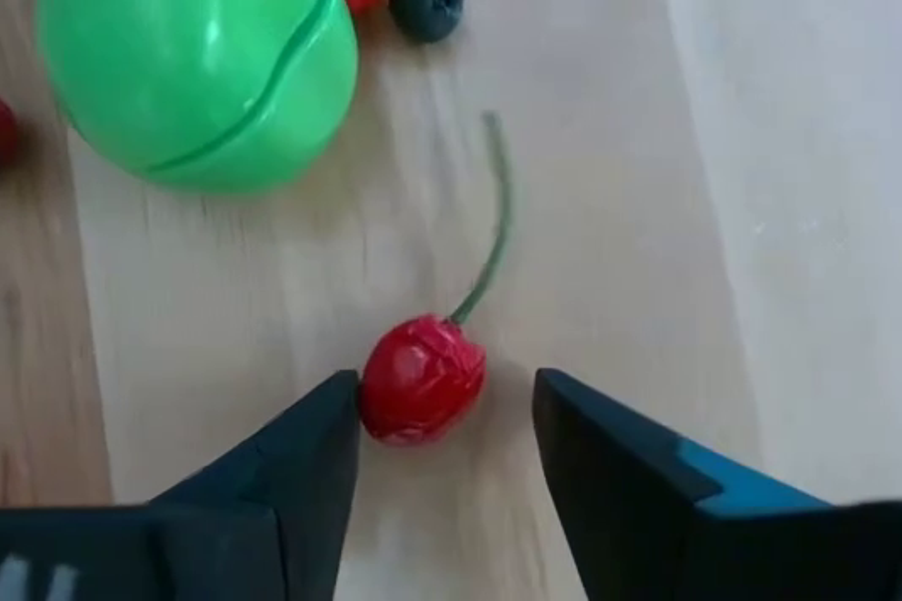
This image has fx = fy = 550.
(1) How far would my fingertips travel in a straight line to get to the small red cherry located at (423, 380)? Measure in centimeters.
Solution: 1.9
